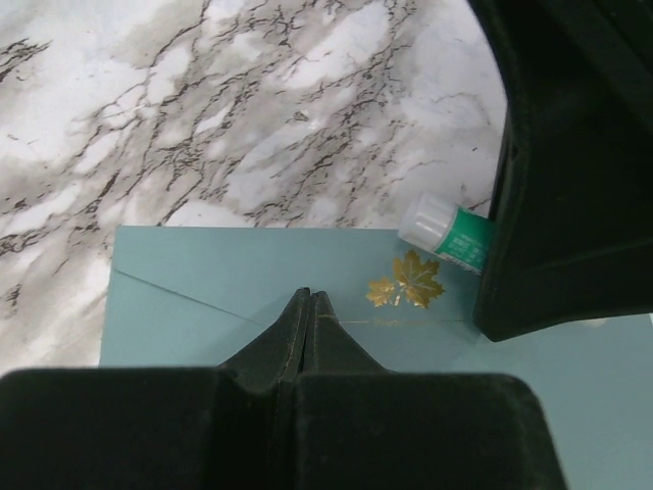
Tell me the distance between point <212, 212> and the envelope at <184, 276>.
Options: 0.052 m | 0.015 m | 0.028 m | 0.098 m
0.028 m
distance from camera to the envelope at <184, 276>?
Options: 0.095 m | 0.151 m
0.151 m
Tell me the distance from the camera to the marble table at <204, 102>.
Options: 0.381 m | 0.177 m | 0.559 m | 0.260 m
0.177 m
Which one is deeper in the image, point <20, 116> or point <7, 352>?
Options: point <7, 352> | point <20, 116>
point <20, 116>
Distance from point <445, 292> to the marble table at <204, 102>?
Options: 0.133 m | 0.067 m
0.133 m
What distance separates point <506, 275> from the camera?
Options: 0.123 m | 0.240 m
0.123 m
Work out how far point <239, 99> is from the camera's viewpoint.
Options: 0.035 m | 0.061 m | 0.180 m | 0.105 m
0.180 m
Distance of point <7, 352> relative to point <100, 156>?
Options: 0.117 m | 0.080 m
0.080 m
